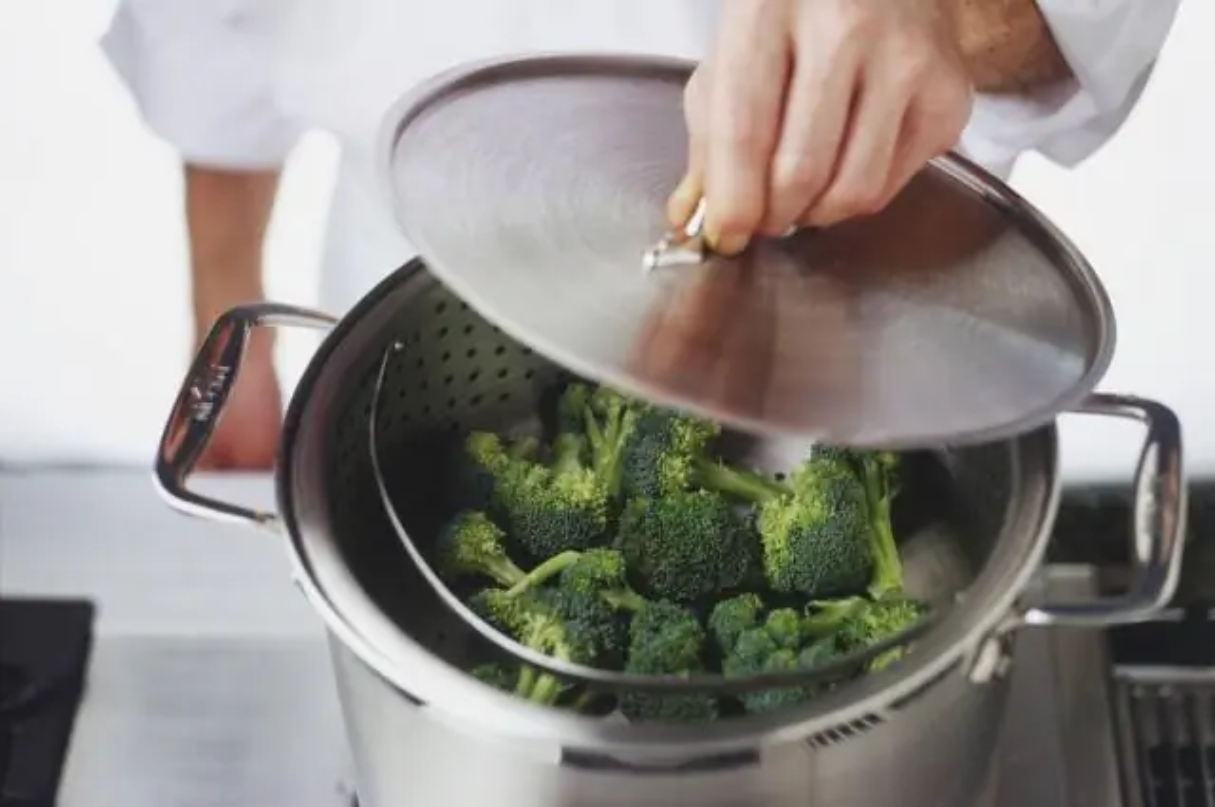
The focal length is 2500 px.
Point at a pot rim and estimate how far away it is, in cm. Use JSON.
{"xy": [640, 737], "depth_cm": 79.1}
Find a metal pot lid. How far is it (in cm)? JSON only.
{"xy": [750, 318], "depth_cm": 82.8}
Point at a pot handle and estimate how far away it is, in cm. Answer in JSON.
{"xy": [1145, 523], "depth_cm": 88.1}
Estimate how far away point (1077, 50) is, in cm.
100.3
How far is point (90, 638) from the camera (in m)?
1.135
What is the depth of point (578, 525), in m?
0.941
